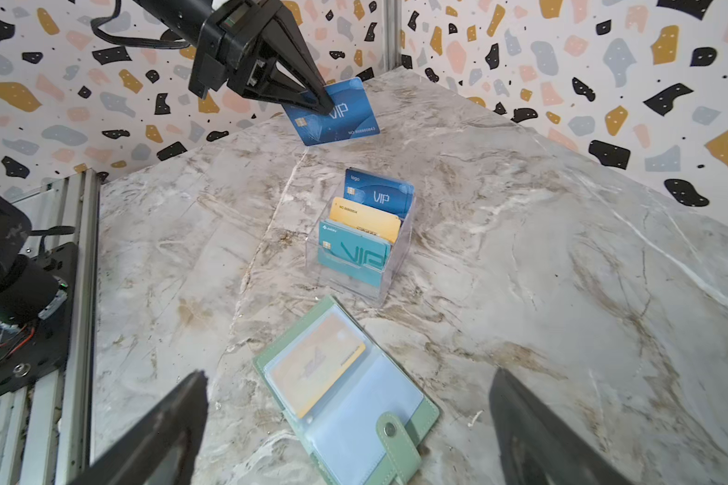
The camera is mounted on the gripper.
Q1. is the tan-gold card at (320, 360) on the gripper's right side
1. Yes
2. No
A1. 2

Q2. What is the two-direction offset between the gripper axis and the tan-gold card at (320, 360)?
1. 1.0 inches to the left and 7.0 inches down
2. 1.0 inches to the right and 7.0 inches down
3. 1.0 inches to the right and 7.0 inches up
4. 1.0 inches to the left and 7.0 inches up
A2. 1

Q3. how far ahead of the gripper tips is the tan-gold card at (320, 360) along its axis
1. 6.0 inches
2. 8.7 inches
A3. 1

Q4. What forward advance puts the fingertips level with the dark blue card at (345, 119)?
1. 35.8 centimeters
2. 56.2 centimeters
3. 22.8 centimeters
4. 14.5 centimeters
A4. 3

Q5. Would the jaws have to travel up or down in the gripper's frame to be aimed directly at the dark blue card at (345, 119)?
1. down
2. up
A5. 2

